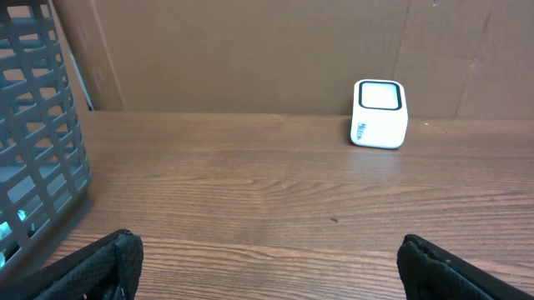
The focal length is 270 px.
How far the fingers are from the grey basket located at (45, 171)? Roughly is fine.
around 30 cm

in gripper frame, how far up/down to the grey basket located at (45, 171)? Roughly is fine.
7 cm down

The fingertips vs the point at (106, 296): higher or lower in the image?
higher

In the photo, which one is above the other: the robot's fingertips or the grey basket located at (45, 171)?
the grey basket located at (45, 171)

